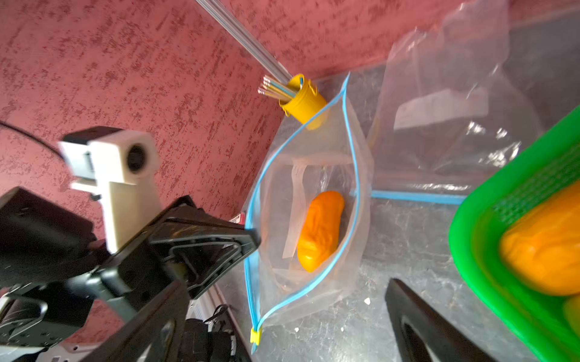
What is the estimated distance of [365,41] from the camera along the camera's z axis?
511 millimetres

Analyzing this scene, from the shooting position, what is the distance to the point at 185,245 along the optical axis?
0.508 feet

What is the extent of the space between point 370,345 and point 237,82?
0.743 metres

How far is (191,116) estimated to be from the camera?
64.8 centimetres

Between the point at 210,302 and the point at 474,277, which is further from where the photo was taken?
the point at 210,302

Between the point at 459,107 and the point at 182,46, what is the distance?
2.304ft

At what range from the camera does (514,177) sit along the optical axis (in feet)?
0.626

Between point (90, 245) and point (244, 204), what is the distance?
0.621m

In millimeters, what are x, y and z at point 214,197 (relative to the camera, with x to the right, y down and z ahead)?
(-259, 67, 732)

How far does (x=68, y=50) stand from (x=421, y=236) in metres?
0.821

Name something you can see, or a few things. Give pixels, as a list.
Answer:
- orange mango (320, 231)
- yellow slider (256, 337)

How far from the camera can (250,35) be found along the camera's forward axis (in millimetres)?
683

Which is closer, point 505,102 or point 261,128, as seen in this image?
point 505,102

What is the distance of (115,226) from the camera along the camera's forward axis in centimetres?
15.2

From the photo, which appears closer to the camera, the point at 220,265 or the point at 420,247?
the point at 220,265

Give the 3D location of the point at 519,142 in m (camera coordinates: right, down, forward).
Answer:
(0.310, -0.043, 0.270)

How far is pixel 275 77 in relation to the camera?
787 millimetres

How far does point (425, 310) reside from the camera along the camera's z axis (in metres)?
0.074
